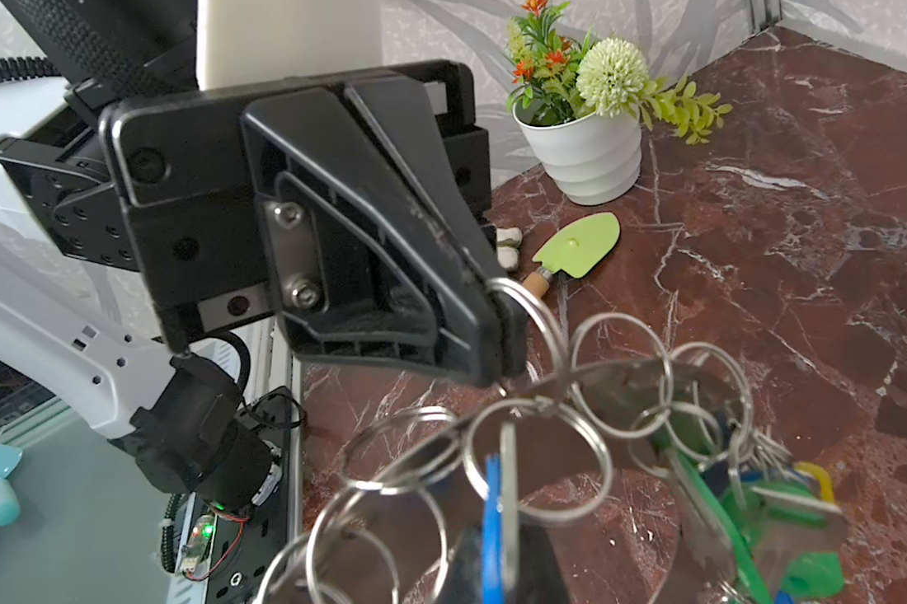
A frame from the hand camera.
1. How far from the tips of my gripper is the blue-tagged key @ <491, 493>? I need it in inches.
0.7in
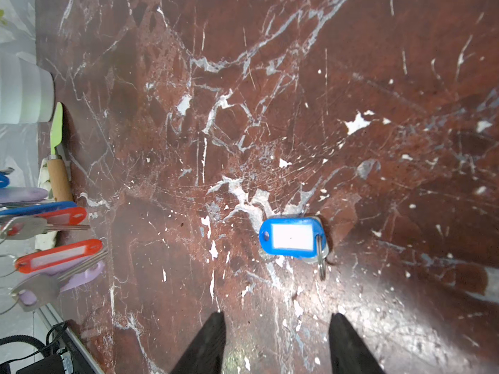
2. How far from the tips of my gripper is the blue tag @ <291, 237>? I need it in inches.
2.4in
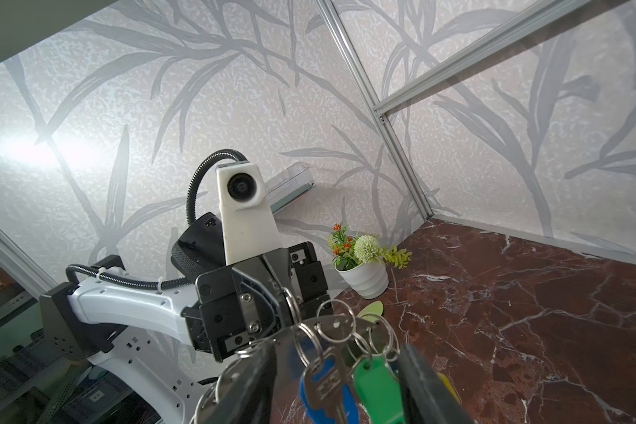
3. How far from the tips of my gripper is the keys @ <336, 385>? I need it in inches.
1.1in
